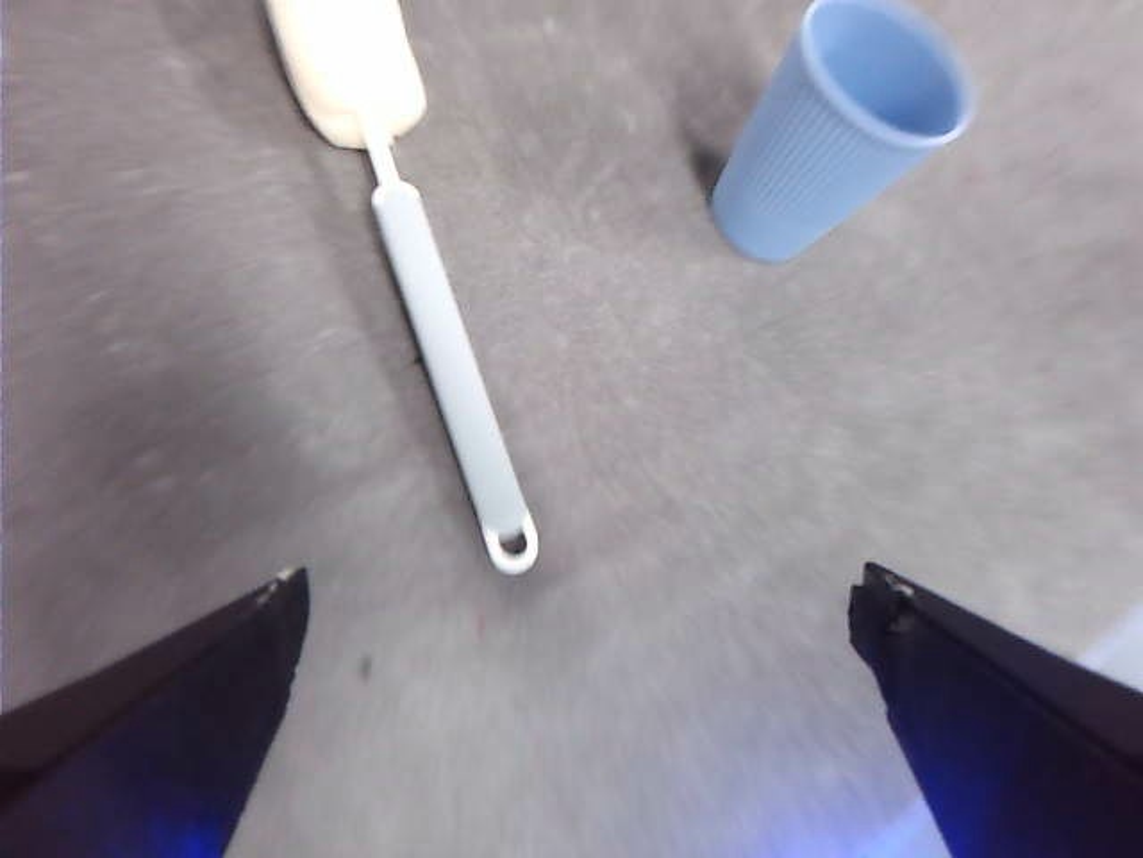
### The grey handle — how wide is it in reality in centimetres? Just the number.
1.8

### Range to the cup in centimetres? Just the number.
39.1

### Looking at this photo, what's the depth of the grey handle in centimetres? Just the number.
32.4

